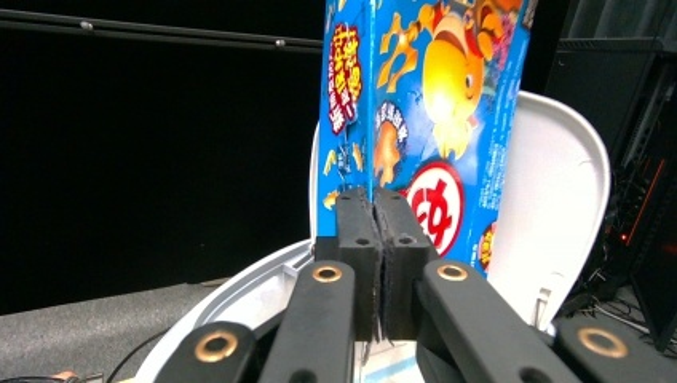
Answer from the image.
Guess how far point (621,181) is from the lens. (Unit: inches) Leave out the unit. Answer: 63.0
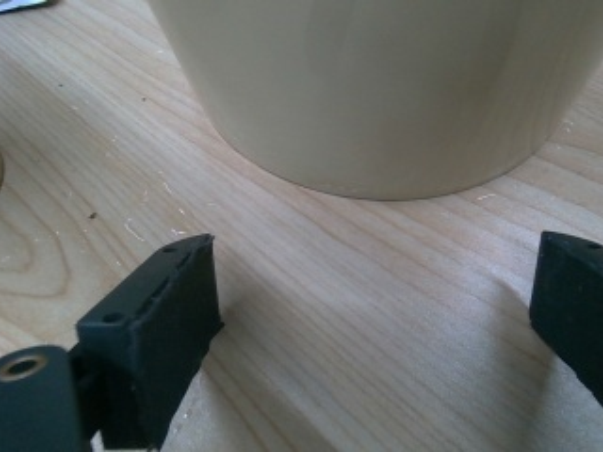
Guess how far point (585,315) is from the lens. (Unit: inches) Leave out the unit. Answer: 2.7
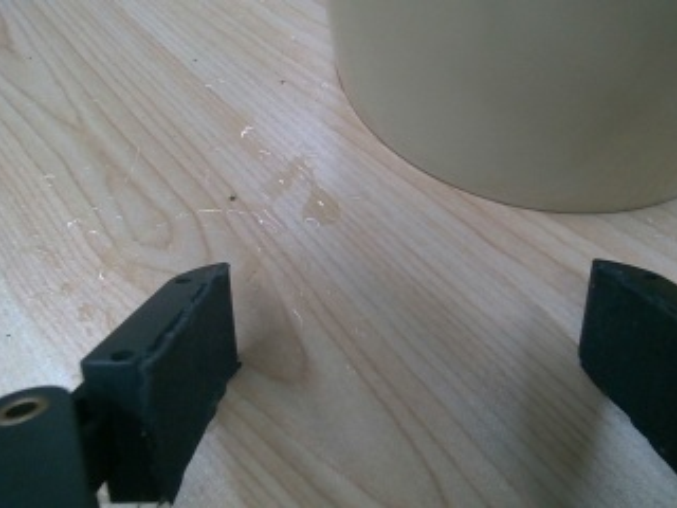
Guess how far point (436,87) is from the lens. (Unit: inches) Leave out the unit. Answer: 4.0
